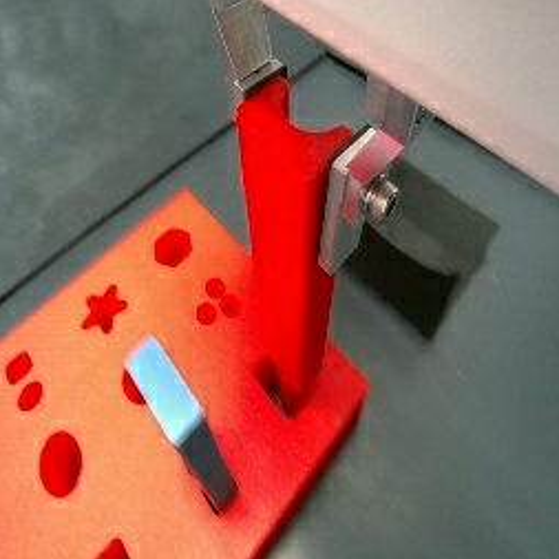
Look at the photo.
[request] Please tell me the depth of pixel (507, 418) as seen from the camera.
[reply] Around 283 mm.
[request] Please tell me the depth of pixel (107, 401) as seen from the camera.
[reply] Around 250 mm.
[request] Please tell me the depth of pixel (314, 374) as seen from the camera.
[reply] Around 232 mm.
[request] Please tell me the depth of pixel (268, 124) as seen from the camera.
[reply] Around 130 mm.
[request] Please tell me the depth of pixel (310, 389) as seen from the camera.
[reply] Around 248 mm.
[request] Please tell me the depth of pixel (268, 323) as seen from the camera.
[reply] Around 214 mm.
